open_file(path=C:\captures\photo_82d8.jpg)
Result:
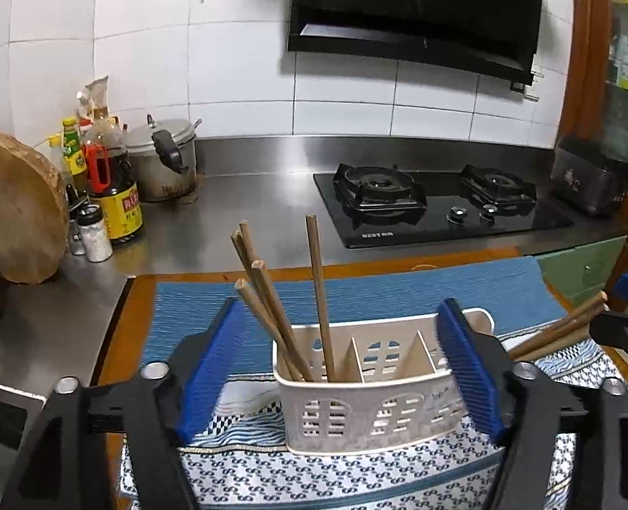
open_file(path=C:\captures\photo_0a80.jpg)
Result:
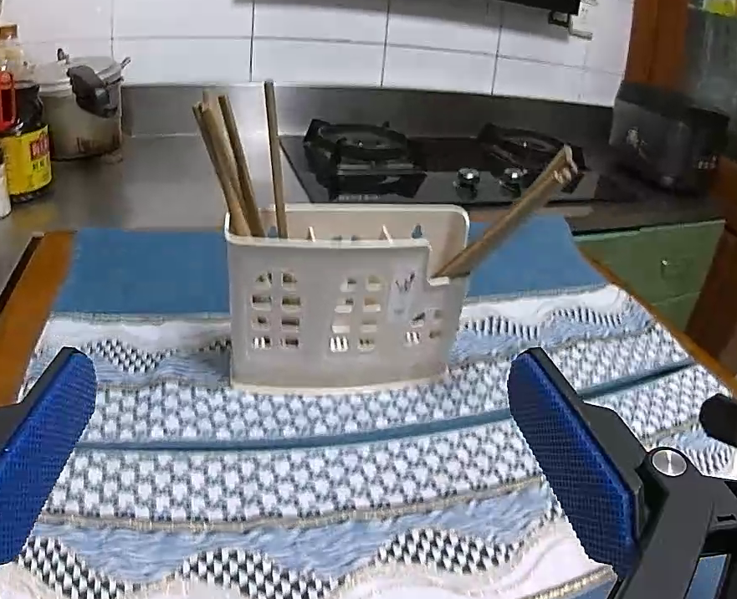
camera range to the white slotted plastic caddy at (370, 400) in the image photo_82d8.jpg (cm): 24
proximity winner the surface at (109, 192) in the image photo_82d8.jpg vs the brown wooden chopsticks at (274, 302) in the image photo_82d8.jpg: brown wooden chopsticks at (274, 302) in the image photo_82d8.jpg
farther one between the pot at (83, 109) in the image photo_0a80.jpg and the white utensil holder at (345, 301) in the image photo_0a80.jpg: pot
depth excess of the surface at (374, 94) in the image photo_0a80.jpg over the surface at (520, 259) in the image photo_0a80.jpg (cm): 52
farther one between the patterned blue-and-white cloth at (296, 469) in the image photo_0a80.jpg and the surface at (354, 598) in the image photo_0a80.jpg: patterned blue-and-white cloth at (296, 469) in the image photo_0a80.jpg
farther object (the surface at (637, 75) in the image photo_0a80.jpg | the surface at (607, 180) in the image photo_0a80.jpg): surface at (637, 75) in the image photo_0a80.jpg
